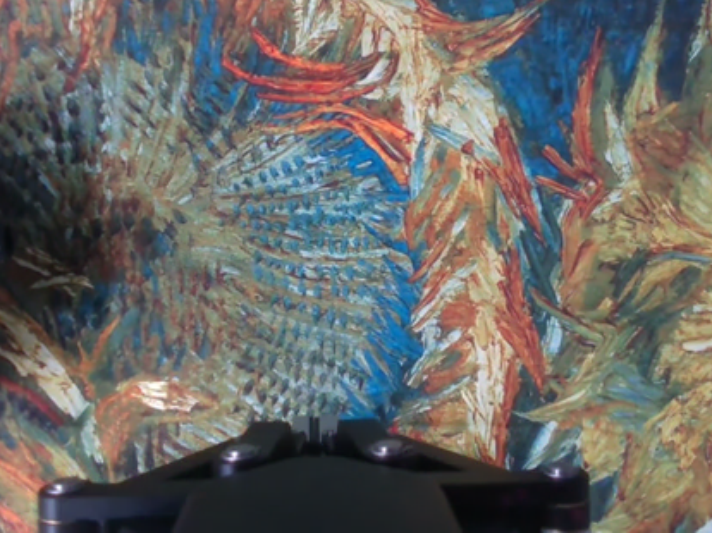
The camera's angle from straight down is 4 degrees.
